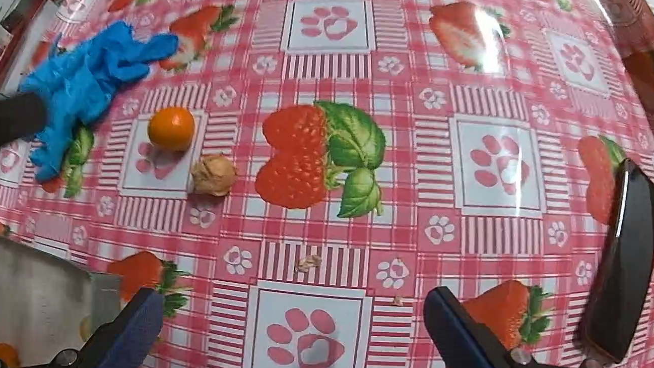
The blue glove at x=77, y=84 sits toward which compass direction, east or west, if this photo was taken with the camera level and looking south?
East
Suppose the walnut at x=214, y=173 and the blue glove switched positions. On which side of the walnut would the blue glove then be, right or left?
Right
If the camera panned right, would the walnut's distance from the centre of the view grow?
Yes
